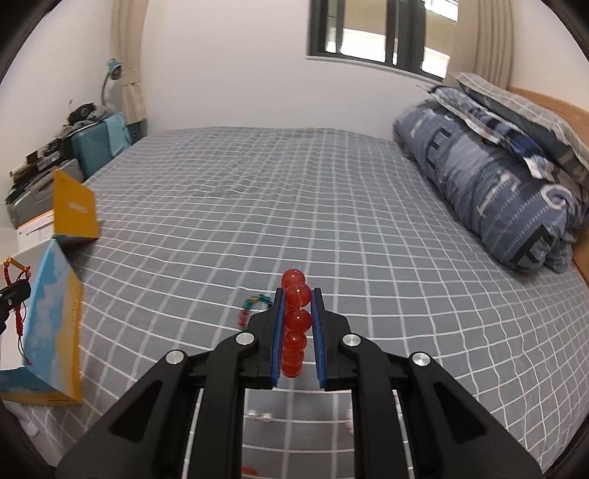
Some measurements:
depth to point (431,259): 402 mm.
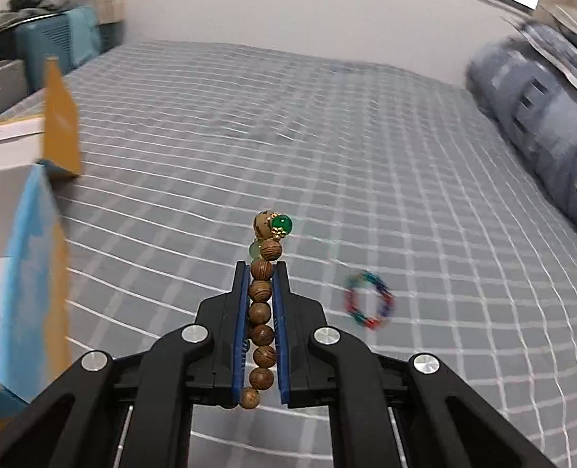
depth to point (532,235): 458 mm.
